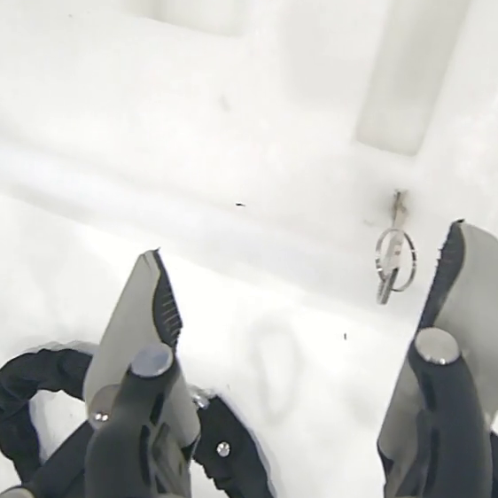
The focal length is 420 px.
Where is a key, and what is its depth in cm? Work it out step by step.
Pixel: (392, 254)
Opposite edges: (396, 190), (396, 292)
Span in the image = 292 - 190 = 102 px
Physical span: about 3.9 cm
Distance from the camera = focal length * physical span / span in the image = 420 * 3.9 / 102 = 16.1 cm
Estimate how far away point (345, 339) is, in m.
0.215
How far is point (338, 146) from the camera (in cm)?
15.4
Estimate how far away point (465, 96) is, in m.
0.137
